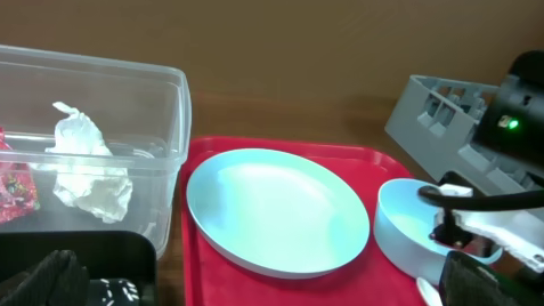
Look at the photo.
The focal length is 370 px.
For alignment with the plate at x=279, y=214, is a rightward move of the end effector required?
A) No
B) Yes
B
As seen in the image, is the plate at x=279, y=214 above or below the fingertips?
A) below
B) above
B
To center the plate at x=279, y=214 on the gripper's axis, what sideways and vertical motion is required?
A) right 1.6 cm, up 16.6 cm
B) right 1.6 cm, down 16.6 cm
B
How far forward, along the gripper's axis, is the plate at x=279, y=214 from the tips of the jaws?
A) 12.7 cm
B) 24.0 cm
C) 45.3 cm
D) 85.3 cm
B
